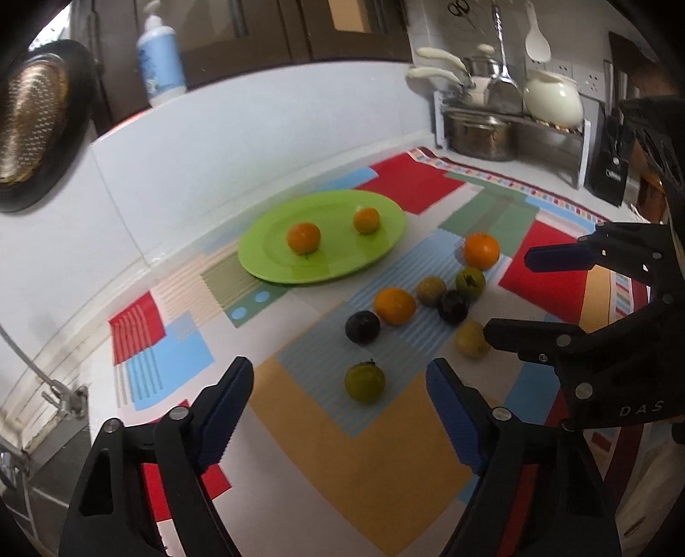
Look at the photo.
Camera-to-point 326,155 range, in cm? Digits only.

43.4

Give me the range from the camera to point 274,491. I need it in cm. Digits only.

13.4

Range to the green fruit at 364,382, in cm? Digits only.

16.5

